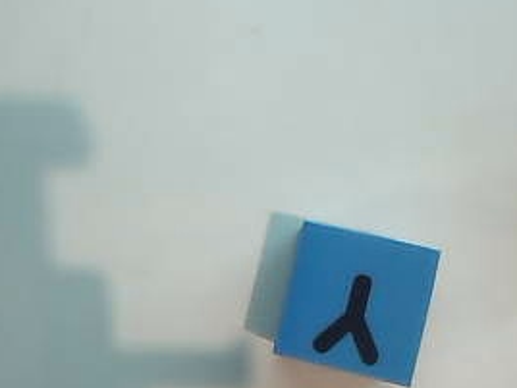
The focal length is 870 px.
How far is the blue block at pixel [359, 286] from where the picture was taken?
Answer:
12.3 inches
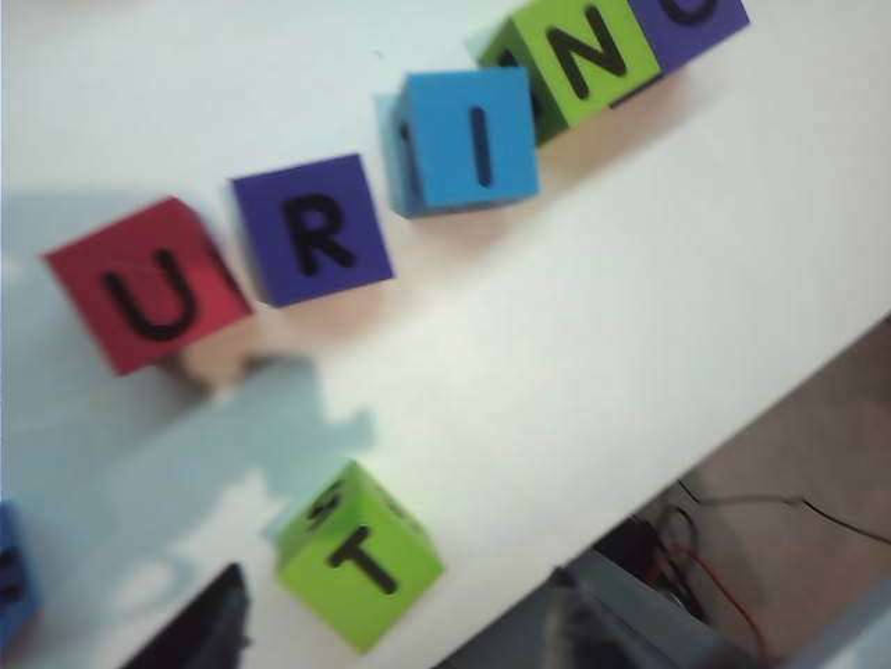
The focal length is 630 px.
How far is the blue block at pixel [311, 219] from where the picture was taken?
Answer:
9.6 inches
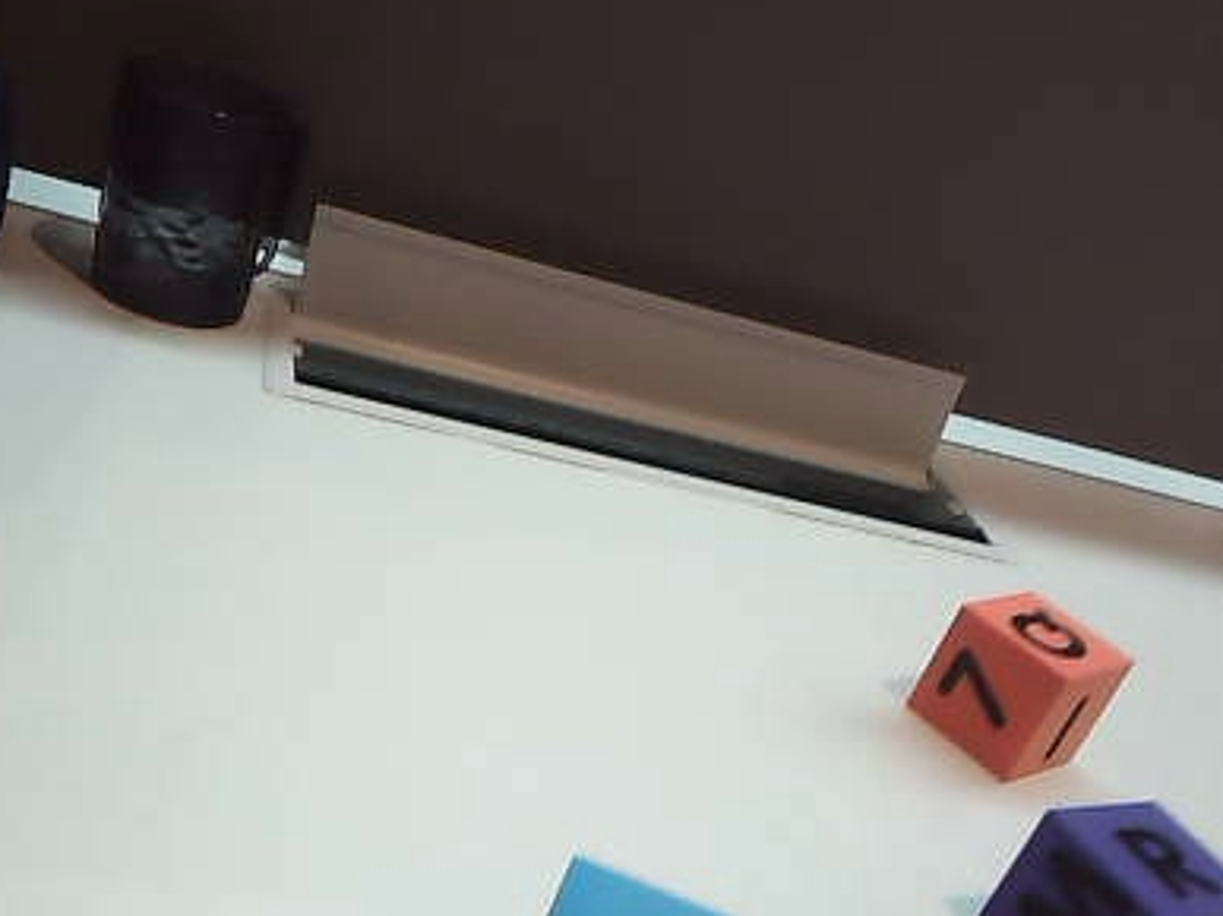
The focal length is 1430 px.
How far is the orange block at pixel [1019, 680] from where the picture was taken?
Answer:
21.3 inches
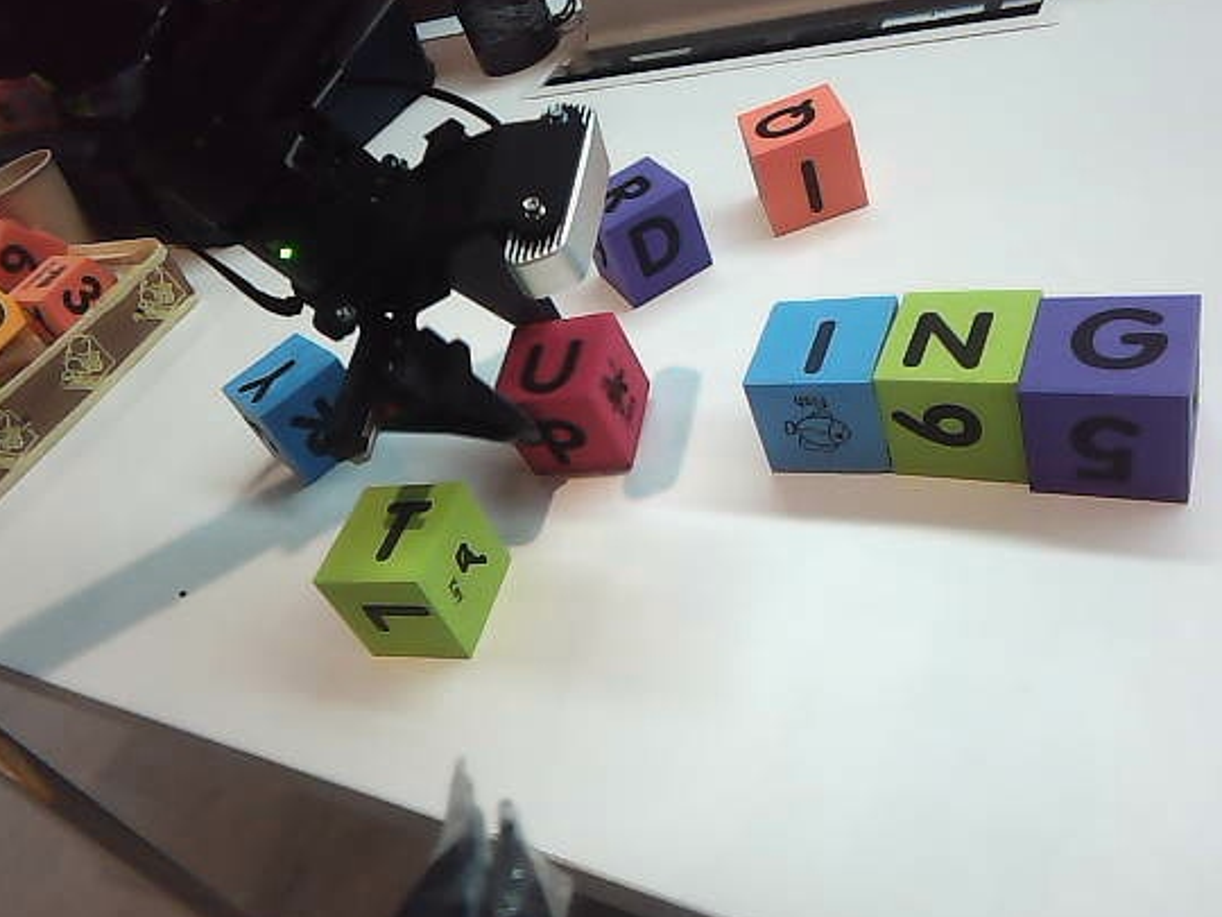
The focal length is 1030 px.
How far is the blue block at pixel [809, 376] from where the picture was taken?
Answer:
15.3 inches
